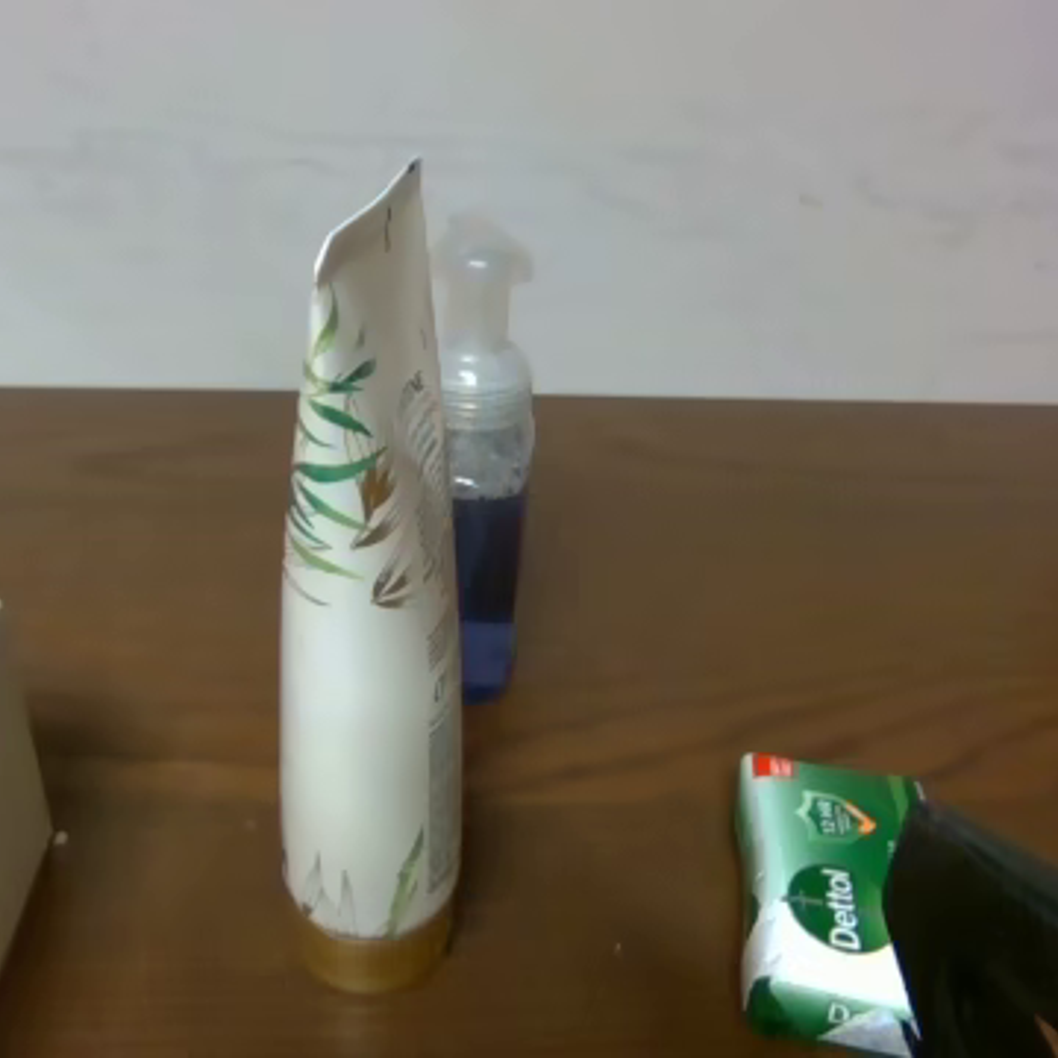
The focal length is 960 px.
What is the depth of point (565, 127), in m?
0.535
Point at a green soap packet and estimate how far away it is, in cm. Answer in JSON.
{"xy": [833, 938], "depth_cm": 25.1}
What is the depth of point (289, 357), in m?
0.597
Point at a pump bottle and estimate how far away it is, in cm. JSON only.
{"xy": [483, 559], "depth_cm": 33.5}
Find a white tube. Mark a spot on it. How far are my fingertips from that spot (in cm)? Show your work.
Where the fingertips would meet: pixel (412, 875), depth ~ 9.5 cm
White tube: pixel (368, 648), depth ~ 20.6 cm
Forward = object depth - fingertip depth = 20.6 - 9.5 = 11.1 cm
Right of the fingertips ~ -1.0 cm
Down from the fingertips ~ -0.8 cm
Total distance = sqrt(forward**2 + right**2 + down**2) = sqrt(11.1**2 + (-1.0)**2 + (-0.8)**2) = 11.2 cm
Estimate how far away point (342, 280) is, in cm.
16.4
